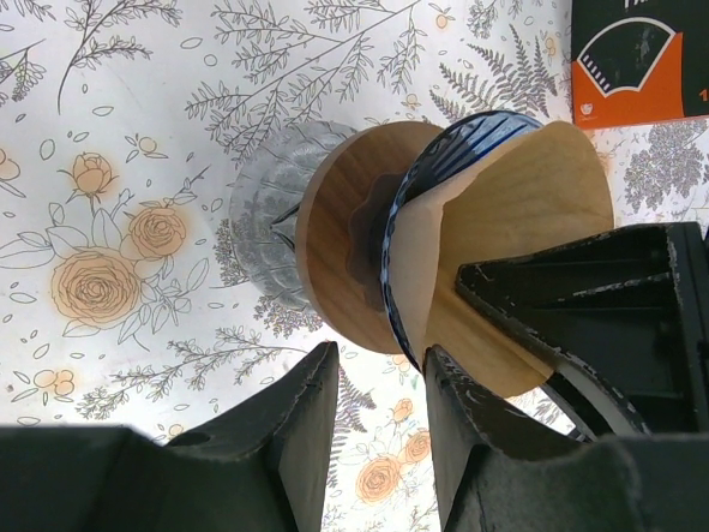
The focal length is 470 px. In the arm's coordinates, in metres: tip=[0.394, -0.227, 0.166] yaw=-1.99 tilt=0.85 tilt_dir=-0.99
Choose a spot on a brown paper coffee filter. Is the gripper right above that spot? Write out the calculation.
Brown paper coffee filter: pixel (536, 195)
Where the gripper would land: (321, 323)
Error right in the image: about 0.067 m
Error up in the image: about 0.051 m
Image right, in the arm's axes = (cos(yaw), sin(yaw)) = (cos(-1.99), sin(-1.99)) = (-0.407, -0.913)
Image up, in the arm's axes = (-sin(yaw), cos(yaw)) = (0.913, -0.407)
Move = error right * image right + error up * image up = 0.067 * (-0.407, -0.913) + 0.051 * (0.913, -0.407) = (0.019, -0.082) m
Target = tip + move = (0.394, -0.227) + (0.019, -0.082) = (0.413, -0.309) m
Distance to move = sqrt(0.019^2 + (-0.082)^2) = 0.084 m
Lined up (within 0.02 m)? 0.084 >= 0.02, so no
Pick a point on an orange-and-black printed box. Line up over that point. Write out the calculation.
Orange-and-black printed box: pixel (654, 60)
Where the gripper would land: (321, 323)
Error right in the image: about 0.269 m
Error up in the image: about 0.149 m
Image right, in the arm's axes = (cos(yaw), sin(yaw)) = (cos(-1.99), sin(-1.99)) = (-0.407, -0.913)
Image up, in the arm's axes = (-sin(yaw), cos(yaw)) = (0.913, -0.407)
Move = error right * image right + error up * image up = 0.269 * (-0.407, -0.913) + 0.149 * (0.913, -0.407) = (0.027, -0.306) m
Target = tip + move = (0.394, -0.227) + (0.027, -0.306) = (0.421, -0.533) m
Distance to move = sqrt(0.027^2 + (-0.306)^2) = 0.307 m
Lined up to begin with (within 0.02 m)? 0.307 >= 0.02, so no
